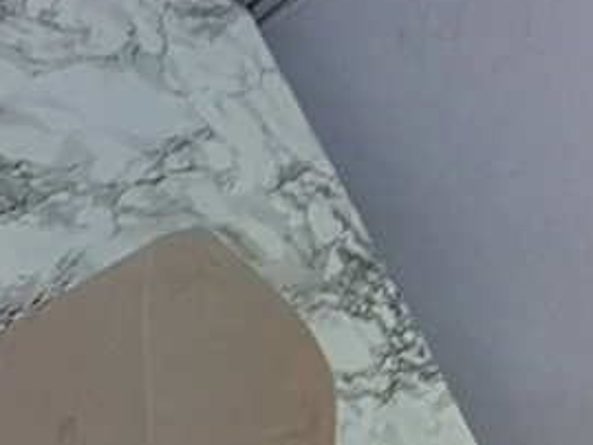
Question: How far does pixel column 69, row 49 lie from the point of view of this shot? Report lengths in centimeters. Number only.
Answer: 47.4

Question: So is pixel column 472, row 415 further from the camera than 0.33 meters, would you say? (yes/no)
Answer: Yes

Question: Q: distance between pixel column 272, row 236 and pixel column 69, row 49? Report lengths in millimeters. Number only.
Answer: 200

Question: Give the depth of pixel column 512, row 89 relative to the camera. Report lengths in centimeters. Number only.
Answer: 69.0

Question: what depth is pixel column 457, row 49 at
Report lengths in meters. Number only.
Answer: 0.719

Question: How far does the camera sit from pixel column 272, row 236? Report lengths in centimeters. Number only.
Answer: 55.4

